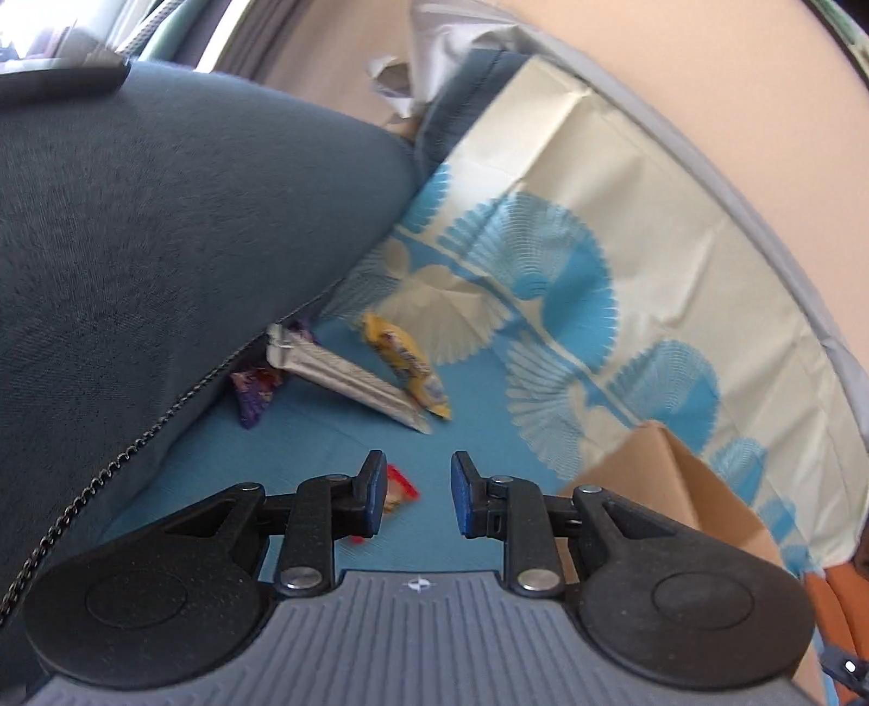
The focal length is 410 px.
Question: Judging by the image, which way, down or up, should the yellow packet go to reach the cardboard box seen at column 653, row 469?
Answer: down

Question: From the camera's view, compared with the cardboard box seen at column 653, row 469, is the yellow packet right or left?
Answer: left

Question: Is the yellow packet narrower than a width of 50 mm?
Answer: yes

